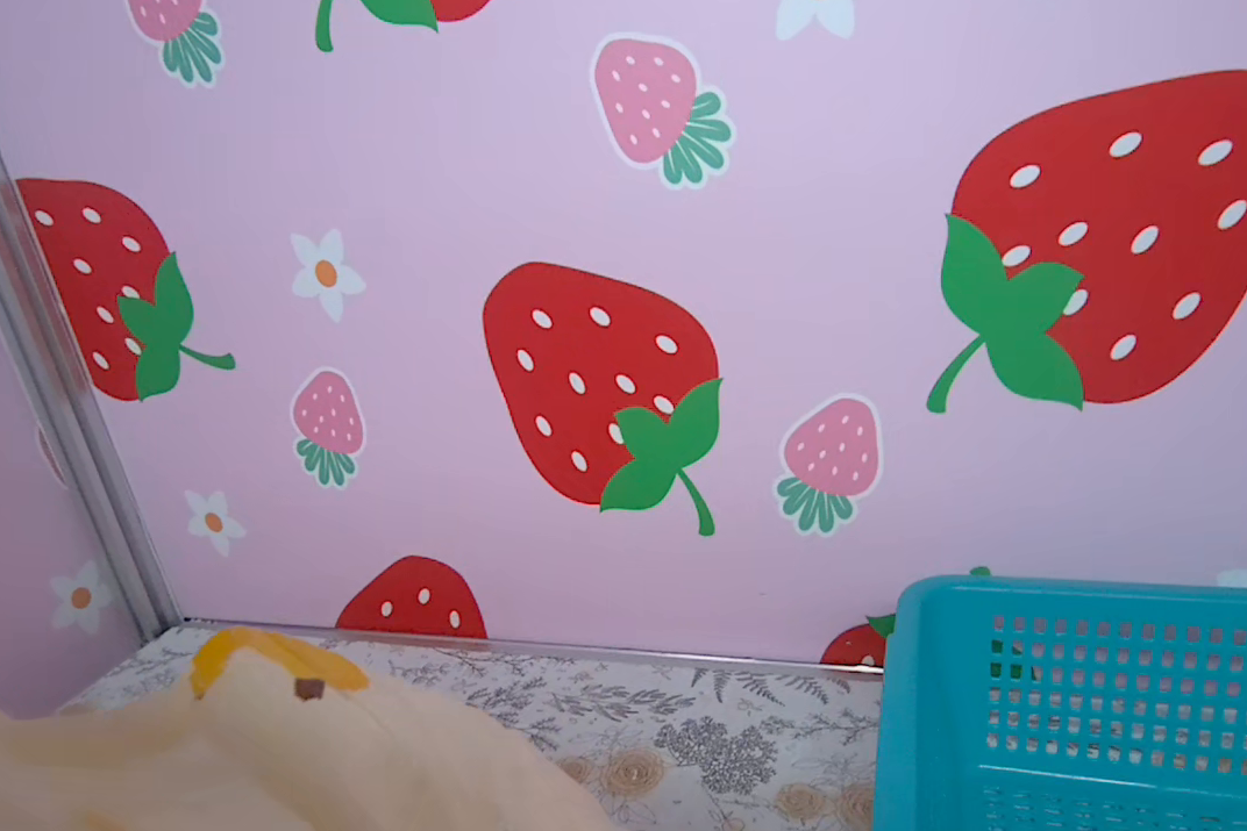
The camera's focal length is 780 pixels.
Suppose the red fruit at column 105, row 250 gets flicked horizontally so it crosses the whole picture before leaving. Does it go right or left?
right
Working leftmost-first in the camera view, which should be grasped before the other, the red fruit at column 105, row 250 or the red-orange strawberry at column 601, row 356?
the red fruit
